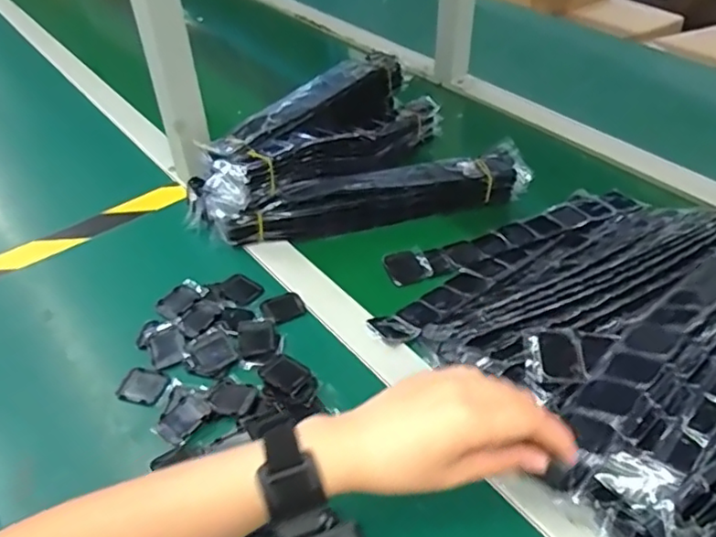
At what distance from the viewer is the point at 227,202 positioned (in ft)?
1.979

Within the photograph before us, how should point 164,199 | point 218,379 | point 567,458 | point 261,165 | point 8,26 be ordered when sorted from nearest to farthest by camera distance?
point 567,458
point 218,379
point 261,165
point 164,199
point 8,26

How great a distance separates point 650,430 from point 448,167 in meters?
0.362

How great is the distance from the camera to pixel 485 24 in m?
0.980

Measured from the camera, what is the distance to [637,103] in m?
0.944

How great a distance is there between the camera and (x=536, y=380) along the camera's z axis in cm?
44.1

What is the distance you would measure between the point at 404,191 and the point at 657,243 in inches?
10.09

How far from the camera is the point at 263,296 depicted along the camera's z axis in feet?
1.913

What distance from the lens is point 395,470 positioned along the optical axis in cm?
33.8

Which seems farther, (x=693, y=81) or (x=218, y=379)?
(x=693, y=81)

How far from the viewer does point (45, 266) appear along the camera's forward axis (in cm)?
63.9

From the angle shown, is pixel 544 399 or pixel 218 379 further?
pixel 218 379

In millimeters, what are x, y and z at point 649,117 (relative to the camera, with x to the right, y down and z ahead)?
(456, -236, 943)

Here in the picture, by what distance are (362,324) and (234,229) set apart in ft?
0.589

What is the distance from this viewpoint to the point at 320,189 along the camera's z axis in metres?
0.635

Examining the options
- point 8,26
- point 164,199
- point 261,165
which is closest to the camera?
point 261,165

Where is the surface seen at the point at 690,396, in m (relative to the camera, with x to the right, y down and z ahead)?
(0.227, 0.087, 0.406)

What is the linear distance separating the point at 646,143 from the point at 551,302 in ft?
1.897

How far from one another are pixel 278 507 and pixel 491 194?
45.9cm

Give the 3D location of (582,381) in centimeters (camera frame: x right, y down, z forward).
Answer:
(16.4, 8.2, 43.5)

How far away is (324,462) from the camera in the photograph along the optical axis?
0.341 m

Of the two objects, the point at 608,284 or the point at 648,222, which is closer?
the point at 608,284

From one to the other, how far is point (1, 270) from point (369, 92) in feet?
1.587
